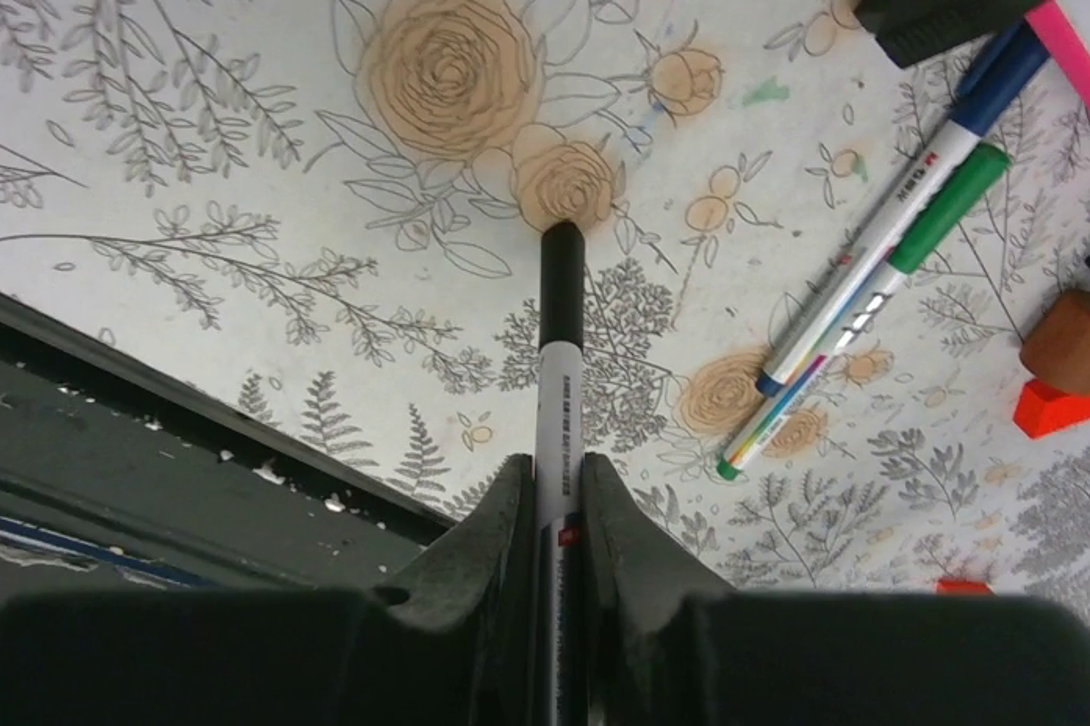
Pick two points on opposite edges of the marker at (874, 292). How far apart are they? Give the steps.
Physical size ≈ 14.0 cm
Endpoints: (717, 473), (999, 149)
Size in pixels = √((999 - 717)² + (473 - 149)²) = 430 px
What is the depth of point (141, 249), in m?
0.162
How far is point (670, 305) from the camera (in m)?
0.212
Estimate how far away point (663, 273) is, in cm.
20.3
